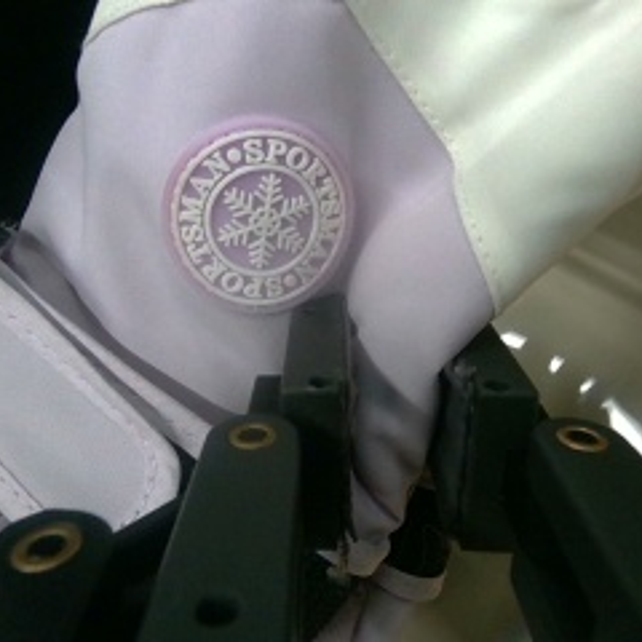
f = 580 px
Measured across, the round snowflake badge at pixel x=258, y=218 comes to 3 centimeters.
